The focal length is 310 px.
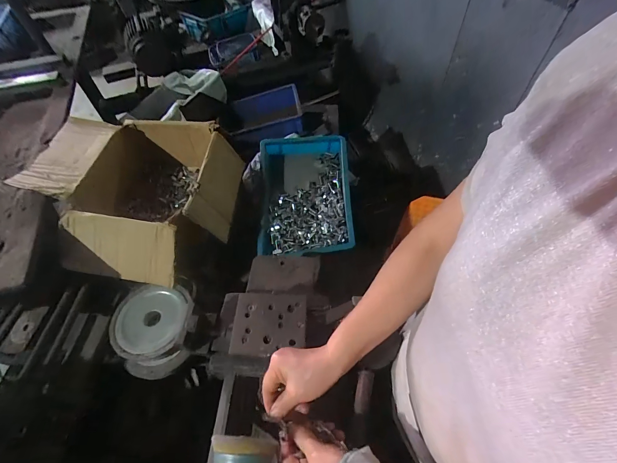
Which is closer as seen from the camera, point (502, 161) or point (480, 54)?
point (502, 161)

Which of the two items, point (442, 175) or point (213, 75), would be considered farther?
point (442, 175)

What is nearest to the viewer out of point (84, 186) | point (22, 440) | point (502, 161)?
point (502, 161)

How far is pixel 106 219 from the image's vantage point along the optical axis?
24.89 inches

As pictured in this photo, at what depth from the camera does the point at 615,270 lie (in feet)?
0.516

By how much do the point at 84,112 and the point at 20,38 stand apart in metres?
0.309

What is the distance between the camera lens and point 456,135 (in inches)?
49.82

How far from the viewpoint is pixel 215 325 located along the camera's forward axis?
0.501 metres

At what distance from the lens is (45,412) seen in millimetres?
611

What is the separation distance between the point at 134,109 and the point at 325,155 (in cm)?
105.8

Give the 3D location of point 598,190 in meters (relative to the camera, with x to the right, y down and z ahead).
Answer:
(0.161, -0.023, 0.170)

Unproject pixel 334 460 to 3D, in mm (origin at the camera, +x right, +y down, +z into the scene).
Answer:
(29, 253, 339)

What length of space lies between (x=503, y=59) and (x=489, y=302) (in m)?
1.198

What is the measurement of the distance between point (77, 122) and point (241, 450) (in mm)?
940

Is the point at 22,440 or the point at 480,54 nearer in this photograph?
the point at 22,440

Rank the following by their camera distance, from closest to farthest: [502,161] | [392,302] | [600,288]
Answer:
[600,288] → [502,161] → [392,302]

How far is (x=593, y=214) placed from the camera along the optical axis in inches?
6.76

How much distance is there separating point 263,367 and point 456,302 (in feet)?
1.197

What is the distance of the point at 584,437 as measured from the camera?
0.489 ft

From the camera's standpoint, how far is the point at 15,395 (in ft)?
1.929

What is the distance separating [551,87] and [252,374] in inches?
19.71

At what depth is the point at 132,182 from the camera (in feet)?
2.780

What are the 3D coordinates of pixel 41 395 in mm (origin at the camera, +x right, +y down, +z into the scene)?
(-537, 330, 617)
